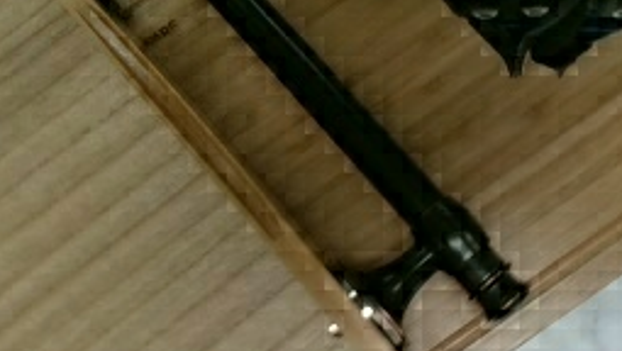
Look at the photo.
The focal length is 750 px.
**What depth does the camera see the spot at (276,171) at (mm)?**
418mm

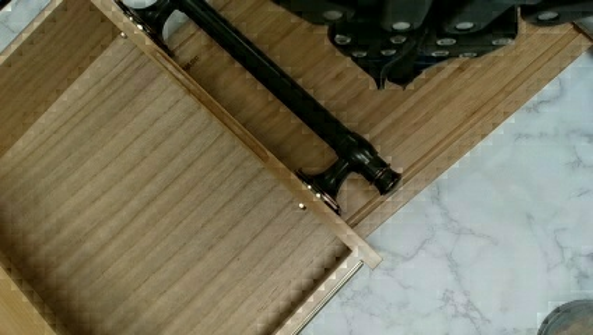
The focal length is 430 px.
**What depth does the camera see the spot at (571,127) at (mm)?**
421mm

